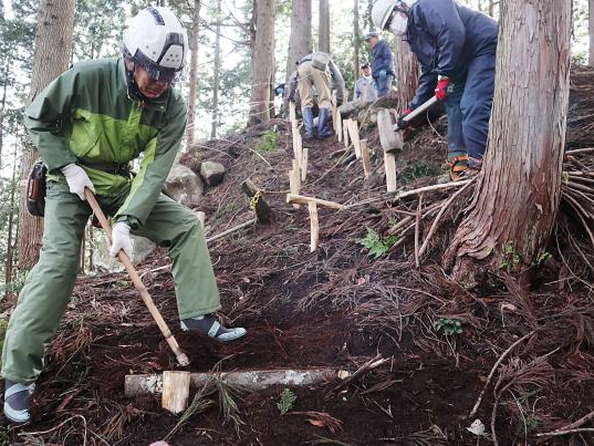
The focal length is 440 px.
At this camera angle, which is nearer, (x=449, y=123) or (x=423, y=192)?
(x=423, y=192)

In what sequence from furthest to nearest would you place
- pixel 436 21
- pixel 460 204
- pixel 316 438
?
pixel 436 21 > pixel 460 204 > pixel 316 438

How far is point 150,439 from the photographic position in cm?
212

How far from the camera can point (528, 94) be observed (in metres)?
2.71

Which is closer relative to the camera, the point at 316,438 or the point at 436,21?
the point at 316,438

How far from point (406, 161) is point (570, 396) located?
3.46 m

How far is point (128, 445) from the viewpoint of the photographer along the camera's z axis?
210 centimetres

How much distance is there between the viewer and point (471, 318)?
2656 mm

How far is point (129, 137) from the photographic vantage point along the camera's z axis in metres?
2.96

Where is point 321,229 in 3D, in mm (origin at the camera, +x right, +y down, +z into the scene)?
(233, 64, 4251)

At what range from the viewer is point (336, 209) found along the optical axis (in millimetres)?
4545

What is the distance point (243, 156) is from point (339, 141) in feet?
5.92

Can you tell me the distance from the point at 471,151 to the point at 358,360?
2300mm

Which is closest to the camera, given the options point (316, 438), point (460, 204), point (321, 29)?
point (316, 438)

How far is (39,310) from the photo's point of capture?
2.40 metres

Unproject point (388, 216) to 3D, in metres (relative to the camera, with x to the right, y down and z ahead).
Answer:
(0.77, -0.06, 3.74)

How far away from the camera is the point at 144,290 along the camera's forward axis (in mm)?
2739

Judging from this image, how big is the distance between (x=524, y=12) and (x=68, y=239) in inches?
122

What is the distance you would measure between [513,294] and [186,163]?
22.5 ft

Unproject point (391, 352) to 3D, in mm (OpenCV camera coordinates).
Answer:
(551, 760, 2609)

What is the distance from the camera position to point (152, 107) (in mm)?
2959

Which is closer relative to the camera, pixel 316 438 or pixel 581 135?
pixel 316 438

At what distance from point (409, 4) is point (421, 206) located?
2.05 m
